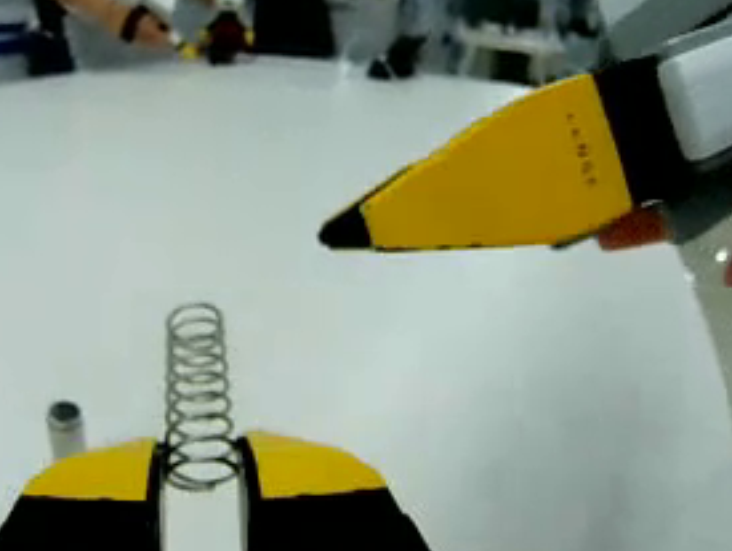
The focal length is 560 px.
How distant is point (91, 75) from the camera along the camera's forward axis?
43.60 inches

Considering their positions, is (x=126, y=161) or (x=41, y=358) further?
(x=126, y=161)

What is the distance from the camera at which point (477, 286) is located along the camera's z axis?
40.0 cm

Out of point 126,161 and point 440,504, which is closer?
point 440,504

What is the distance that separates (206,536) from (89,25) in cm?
136.5

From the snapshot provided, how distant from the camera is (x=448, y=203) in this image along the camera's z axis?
0.11m

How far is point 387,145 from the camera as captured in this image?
2.416 ft

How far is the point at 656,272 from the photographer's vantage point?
45.0 centimetres

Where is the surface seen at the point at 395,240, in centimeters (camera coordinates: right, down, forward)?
(0.6, -0.7, 11.4)

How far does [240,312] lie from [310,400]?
0.09 meters

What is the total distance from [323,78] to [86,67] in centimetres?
59.1

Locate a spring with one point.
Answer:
(195, 379)

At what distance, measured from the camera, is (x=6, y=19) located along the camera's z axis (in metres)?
1.90

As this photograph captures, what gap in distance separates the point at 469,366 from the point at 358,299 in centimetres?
9.0

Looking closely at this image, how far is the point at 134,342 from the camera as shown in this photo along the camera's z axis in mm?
286

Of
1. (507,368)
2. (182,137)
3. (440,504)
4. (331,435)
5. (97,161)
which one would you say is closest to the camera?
(440,504)

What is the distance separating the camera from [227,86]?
3.479 feet

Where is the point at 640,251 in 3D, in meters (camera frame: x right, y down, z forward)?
(0.262, -0.010, 0.491)
